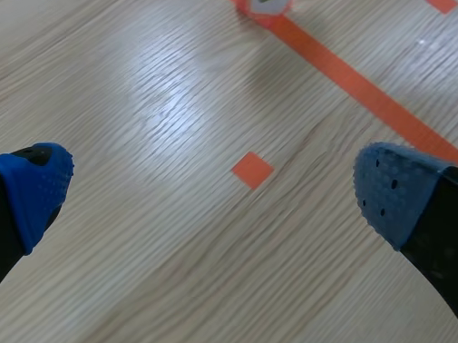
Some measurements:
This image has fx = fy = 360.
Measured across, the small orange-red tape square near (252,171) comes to 2 cm.
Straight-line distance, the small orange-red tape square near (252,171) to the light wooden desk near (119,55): 13 cm.
